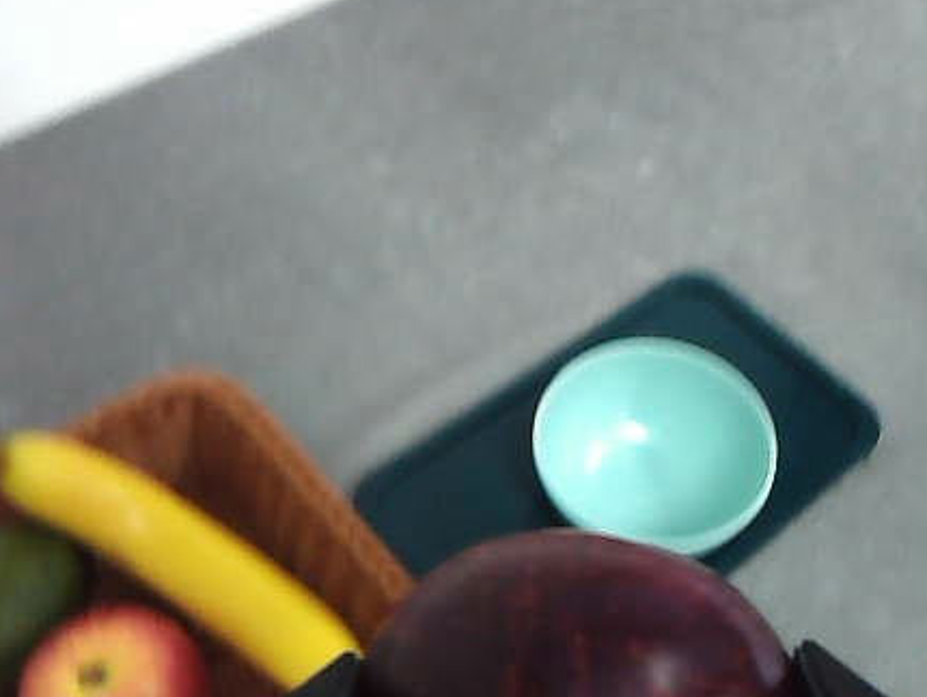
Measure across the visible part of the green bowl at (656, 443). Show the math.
Physical span ≈ 12.2 cm
Edge pixels: (535, 409), (775, 472)
Span in the image = √((775 − 535)² + (472 − 409)²) = 248 px
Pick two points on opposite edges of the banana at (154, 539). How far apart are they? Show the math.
Physical span ≈ 4.0 cm
Edge pixels: (131, 576), (182, 499)
Span in the image = √((182 − 131)² + (576 − 499)²) = 92 px
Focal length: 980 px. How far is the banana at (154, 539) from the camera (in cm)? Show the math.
Depth = focal length × physical span ÷ span in the image = 980 × 4.0 ÷ 92 = 42.6 cm
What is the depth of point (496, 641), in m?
0.10
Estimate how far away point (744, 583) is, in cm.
51.2
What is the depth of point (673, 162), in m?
0.67
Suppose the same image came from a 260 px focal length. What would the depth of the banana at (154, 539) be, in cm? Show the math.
Depth = focal length × physical span ÷ span in the image = 260 × 4.0 ÷ 92 = 11.3 cm
